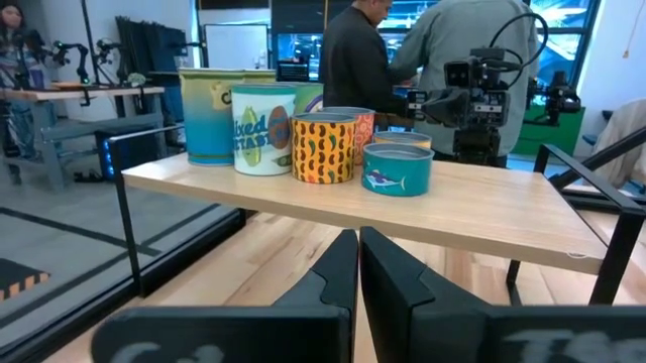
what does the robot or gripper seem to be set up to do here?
pick up or arrange cans

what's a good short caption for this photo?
colorful cans on a wooden shelf

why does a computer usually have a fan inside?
it blows hot air away so parts like the processor don't overheat.

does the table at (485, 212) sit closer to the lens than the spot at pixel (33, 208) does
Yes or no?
yes

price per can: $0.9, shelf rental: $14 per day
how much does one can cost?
$0.9

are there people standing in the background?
yes, there are

